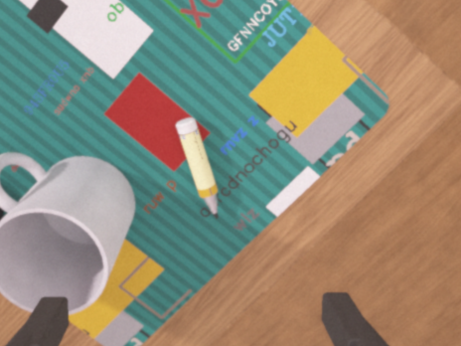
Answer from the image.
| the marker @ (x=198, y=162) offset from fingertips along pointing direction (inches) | 10 |
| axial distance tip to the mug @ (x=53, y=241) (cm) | 27 |
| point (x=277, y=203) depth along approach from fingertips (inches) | 10 |
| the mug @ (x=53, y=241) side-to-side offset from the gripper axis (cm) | 13 to the left |
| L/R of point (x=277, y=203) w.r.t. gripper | right |
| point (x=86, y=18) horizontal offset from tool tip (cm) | 9 to the left |
